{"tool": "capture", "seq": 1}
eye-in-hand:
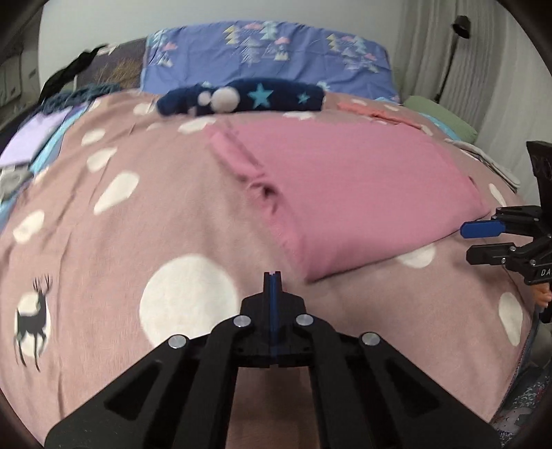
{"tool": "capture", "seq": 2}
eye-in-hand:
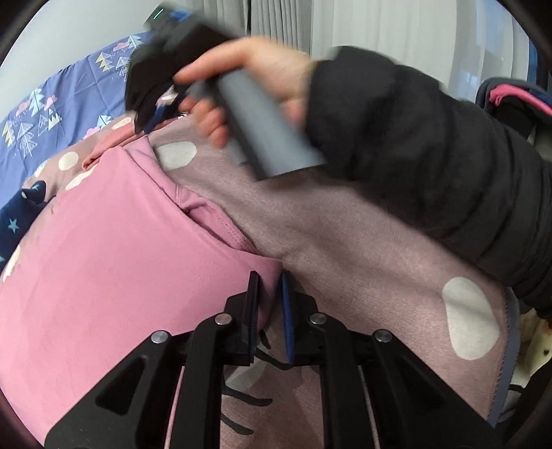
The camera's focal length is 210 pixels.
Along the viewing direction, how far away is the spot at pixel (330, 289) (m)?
0.113 m
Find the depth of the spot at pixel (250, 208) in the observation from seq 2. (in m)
0.152 m
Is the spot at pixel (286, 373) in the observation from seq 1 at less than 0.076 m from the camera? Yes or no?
No
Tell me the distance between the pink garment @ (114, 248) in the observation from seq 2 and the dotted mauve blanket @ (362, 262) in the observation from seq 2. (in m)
0.174 m
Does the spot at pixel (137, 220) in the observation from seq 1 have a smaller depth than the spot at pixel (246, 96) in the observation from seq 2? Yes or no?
No
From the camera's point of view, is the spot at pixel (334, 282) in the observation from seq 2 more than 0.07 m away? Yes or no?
Yes
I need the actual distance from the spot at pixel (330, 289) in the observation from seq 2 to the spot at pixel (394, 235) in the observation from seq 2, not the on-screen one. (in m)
0.063 m
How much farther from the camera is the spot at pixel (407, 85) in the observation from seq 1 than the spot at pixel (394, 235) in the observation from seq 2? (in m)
1.011 m
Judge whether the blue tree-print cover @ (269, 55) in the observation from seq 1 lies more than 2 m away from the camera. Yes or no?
No
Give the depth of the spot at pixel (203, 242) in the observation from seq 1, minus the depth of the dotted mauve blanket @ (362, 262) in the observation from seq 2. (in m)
0.033 m
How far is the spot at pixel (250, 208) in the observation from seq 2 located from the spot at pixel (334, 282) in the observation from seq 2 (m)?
0.077 m
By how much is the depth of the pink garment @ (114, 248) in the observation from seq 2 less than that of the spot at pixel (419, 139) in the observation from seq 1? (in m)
0.233 m
